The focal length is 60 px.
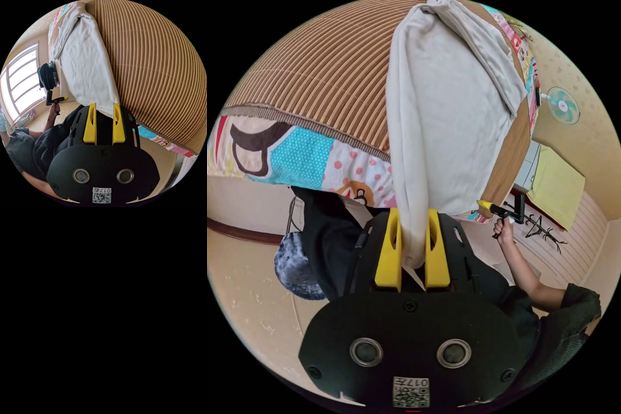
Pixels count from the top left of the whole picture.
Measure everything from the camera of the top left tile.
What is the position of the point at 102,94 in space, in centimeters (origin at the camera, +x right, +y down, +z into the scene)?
(0.0, -3.6, 19.9)

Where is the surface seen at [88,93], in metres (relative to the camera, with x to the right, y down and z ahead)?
(-0.064, -0.055, 0.253)

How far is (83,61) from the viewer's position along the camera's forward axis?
0.18 metres

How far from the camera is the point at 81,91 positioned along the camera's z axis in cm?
28.5

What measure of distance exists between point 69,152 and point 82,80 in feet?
0.83

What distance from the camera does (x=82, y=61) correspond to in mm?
181

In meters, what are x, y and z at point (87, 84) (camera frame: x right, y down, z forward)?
(-0.064, -0.083, 0.230)

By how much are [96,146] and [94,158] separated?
1.1 centimetres

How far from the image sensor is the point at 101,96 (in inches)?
8.20

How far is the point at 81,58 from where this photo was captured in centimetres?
17.3

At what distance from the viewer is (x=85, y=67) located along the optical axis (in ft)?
0.61

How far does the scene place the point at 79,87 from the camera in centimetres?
27.8

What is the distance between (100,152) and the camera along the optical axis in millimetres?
44

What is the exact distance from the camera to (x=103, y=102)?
214mm
